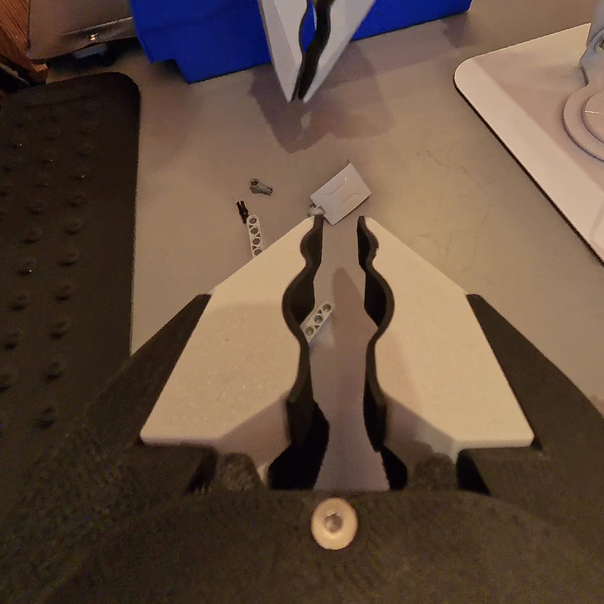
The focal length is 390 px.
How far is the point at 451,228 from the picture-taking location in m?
0.233

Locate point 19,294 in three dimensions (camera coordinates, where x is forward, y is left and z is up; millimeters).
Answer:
(228, 151, 6)

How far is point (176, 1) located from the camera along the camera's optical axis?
24.9cm

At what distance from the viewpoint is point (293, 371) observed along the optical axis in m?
0.077

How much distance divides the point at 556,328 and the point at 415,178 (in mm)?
127

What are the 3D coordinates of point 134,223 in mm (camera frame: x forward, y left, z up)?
(263, 109, 54)

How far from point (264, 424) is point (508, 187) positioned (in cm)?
24.2

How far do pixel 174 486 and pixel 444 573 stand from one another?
0.126 ft

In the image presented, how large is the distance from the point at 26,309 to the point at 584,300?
1.001 ft

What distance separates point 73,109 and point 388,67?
24.6cm

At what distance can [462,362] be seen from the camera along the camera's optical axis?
7.6cm

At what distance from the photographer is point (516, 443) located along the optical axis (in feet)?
0.207

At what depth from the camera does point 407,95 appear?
28.3cm

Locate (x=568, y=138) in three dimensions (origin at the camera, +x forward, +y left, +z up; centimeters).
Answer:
(24.3, -18.8, 11.5)

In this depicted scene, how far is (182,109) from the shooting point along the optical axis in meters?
0.305

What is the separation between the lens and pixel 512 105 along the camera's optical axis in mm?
261

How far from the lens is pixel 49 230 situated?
0.243 m
